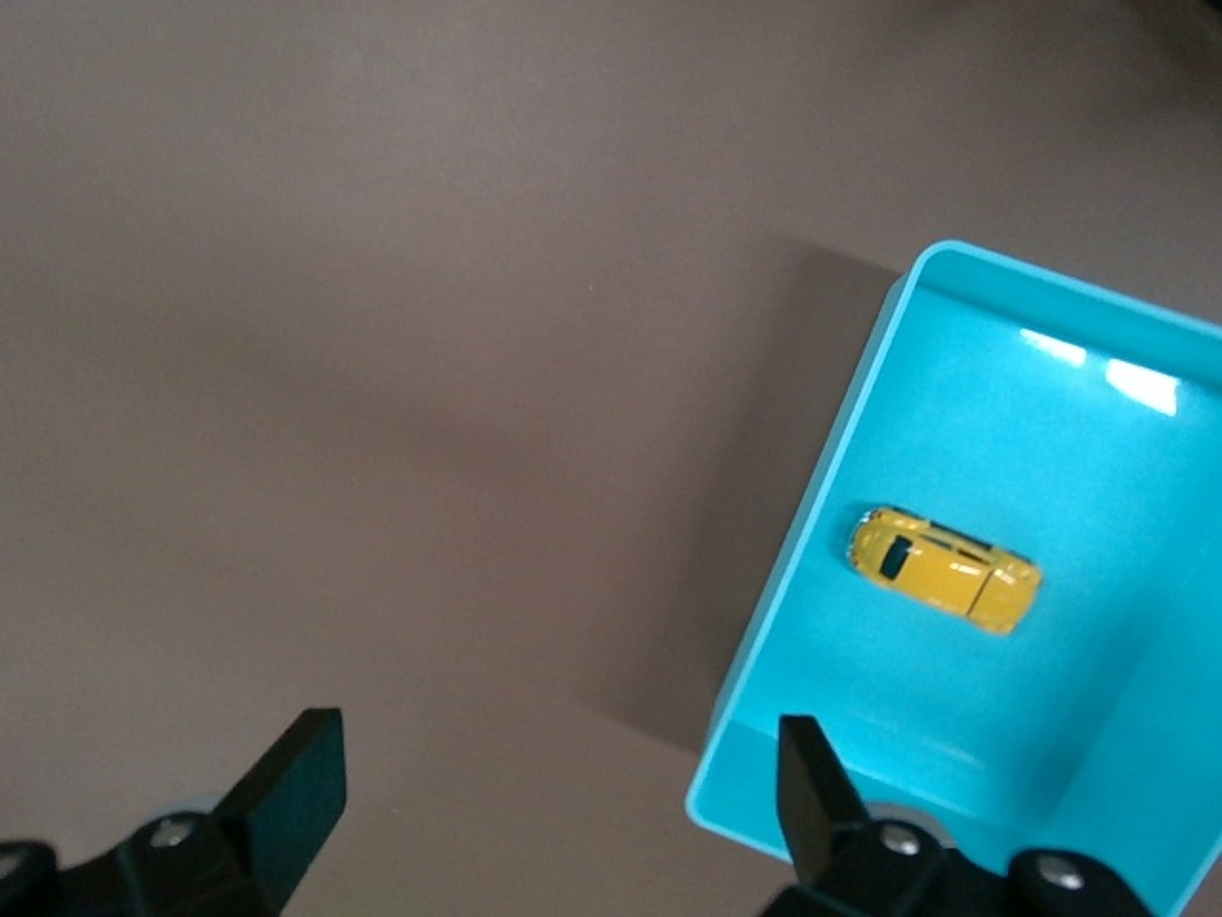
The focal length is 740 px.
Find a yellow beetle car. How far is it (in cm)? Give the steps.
Location: (961, 574)
Endpoints: (857, 530), (1030, 604)
Span in the image = √((1030 − 857)² + (604 − 530)²) = 188 px
Real span ≈ 10.5 cm
Depth = focal length × real span ÷ span in the image = 740 × 10.5 ÷ 188 = 41.3 cm
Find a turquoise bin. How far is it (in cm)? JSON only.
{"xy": [1028, 405], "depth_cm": 41.7}
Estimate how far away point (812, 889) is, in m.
0.091
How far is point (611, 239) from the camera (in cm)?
43.8
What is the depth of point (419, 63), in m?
0.437
